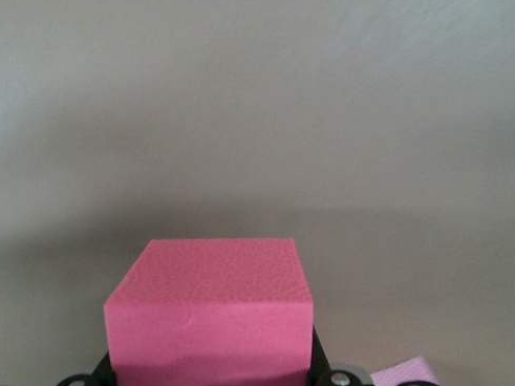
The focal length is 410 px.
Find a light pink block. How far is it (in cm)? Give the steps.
Pixel: (208, 317)
Edge pixels: (108, 339), (310, 339)
Size in pixels = 310 - 108 = 202 px
Actual size ≈ 6.1 cm
Distance = focal length * actual size / size in pixels = 410 * 6.1 / 202 = 12.4 cm
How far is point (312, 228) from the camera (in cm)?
26.6
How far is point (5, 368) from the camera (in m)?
0.303
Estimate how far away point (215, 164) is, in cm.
26.4
